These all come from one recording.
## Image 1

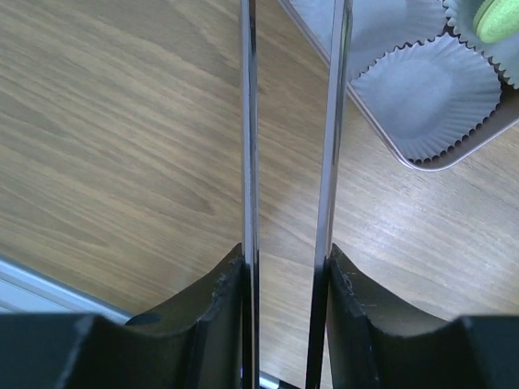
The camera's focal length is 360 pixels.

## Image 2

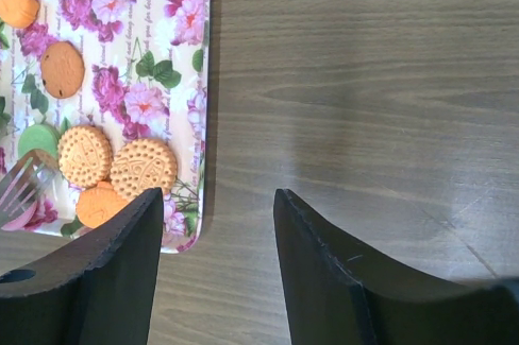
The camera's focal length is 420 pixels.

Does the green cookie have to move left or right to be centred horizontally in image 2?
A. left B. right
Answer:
B. right
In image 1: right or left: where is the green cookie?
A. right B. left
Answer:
A. right
